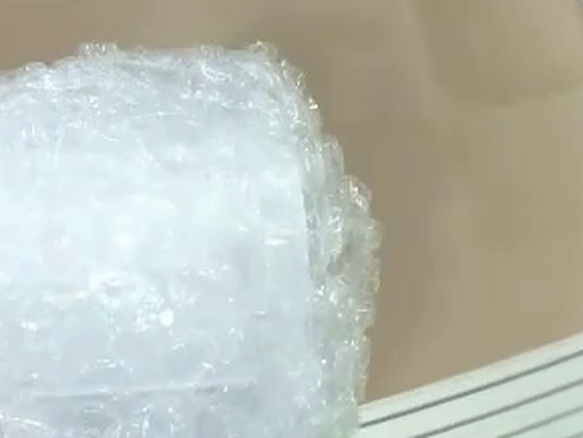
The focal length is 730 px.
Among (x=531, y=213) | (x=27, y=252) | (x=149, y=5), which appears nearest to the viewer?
(x=27, y=252)

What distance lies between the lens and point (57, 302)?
9.0 centimetres

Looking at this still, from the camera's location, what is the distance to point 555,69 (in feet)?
1.695

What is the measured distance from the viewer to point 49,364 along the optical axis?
92 mm

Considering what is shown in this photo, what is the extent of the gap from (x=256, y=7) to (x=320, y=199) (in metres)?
0.426

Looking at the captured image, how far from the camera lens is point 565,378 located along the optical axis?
2.292 feet

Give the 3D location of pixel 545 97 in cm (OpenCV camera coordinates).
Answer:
(19.1, -8.9, 51.9)

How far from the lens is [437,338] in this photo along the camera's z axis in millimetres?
539

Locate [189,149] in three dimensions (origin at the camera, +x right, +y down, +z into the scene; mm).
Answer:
(-13, -9, 95)

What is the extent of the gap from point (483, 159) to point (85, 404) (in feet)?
1.528

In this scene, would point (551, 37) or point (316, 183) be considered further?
point (551, 37)

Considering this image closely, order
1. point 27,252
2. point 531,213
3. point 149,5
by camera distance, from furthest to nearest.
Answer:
1. point 531,213
2. point 149,5
3. point 27,252

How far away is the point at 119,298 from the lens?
9.1cm

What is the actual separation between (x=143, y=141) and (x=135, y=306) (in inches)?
0.87

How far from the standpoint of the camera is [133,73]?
4.11 inches

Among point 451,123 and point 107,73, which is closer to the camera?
point 107,73

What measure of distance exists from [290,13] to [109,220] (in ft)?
1.423

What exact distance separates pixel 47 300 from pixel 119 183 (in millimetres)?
18

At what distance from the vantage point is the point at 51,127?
0.097 m

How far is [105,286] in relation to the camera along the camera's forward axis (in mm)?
90

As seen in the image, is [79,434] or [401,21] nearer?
[79,434]

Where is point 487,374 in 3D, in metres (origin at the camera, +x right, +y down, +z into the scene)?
(0.194, 0.149, 0.689)

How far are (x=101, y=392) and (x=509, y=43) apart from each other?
1.584 ft
